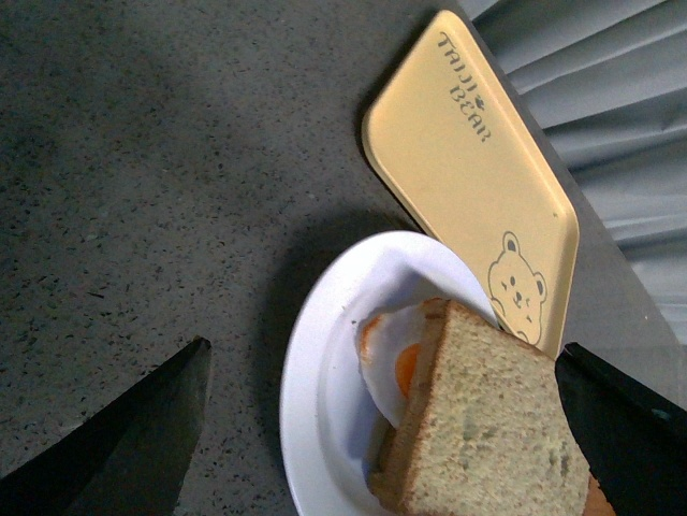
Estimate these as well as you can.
Along the tool axis, the fried egg at <388, 360> sits beyond the tool tip by 11.6 cm.
The left/right gap between the gripper fingers and the fried egg at <388, 360> measures 1.8 cm right.
